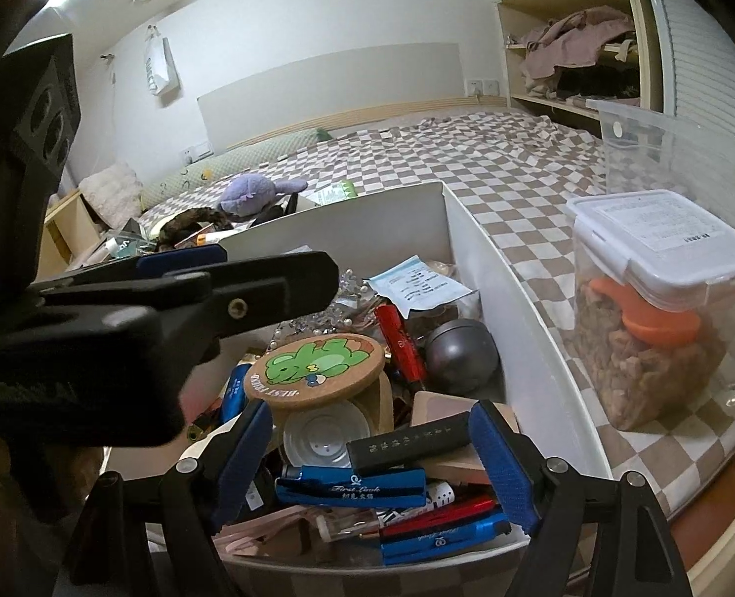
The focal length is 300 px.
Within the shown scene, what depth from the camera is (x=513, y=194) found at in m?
0.49

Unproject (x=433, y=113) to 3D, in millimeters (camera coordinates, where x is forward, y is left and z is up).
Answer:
(1063, -262, 760)

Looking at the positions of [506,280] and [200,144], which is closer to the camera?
[506,280]

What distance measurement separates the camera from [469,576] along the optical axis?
0.404 ft

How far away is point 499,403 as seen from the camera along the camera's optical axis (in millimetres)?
194

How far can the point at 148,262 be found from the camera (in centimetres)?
11.8

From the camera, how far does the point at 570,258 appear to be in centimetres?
32.9

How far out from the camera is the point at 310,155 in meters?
0.99

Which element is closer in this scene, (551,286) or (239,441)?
(239,441)

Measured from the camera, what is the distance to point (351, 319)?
0.26m

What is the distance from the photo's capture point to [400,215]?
31.0cm

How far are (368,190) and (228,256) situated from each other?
0.37m

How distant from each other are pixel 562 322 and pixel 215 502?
313 mm

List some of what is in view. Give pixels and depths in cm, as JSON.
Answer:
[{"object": "black tube", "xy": [409, 443], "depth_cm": 14.5}, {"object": "blue tube", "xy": [352, 485], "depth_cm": 13.6}]

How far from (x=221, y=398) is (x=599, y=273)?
32.9 cm

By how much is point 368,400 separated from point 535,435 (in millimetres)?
103

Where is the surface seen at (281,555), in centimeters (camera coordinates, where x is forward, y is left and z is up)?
(14.4, 5.9, -16.9)

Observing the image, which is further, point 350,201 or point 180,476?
point 350,201
